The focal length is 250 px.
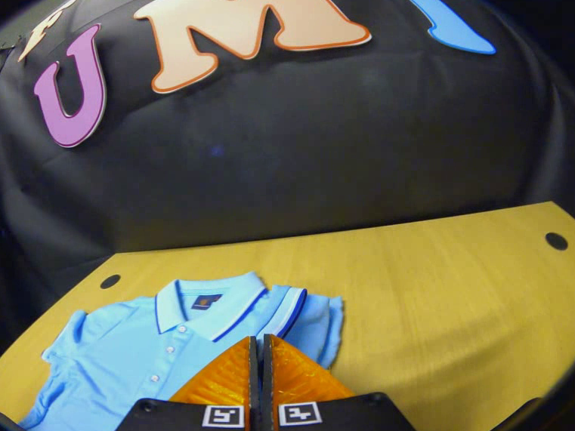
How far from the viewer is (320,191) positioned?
1.314ft

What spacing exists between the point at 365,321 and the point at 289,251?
0.20 meters

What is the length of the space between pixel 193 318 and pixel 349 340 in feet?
0.67

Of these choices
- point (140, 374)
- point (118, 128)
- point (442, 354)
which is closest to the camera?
point (442, 354)

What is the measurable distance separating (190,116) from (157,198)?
0.20 metres

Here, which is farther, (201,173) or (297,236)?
(297,236)

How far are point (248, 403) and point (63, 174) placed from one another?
25.64 inches

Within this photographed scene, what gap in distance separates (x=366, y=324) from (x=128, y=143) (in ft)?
1.65

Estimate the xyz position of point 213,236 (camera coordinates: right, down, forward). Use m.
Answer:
(-0.150, 0.048, 0.471)

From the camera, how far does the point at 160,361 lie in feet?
0.67

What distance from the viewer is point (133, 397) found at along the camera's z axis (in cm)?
14.6

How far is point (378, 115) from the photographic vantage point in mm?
328

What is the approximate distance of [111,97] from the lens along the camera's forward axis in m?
0.32

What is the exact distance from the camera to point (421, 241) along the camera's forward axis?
0.34 meters

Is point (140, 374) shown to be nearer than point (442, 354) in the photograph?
No

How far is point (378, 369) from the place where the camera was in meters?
0.17

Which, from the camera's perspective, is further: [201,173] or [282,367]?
[201,173]

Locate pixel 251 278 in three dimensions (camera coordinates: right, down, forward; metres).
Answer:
(-0.052, 0.105, 0.337)

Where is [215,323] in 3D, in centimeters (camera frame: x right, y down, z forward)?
(-8.7, 15.2, 26.2)

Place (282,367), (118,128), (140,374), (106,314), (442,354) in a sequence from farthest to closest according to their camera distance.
(118,128), (106,314), (140,374), (442,354), (282,367)

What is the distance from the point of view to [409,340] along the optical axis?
0.615ft

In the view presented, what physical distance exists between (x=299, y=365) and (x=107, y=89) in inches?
21.58

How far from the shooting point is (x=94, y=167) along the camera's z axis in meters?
0.39
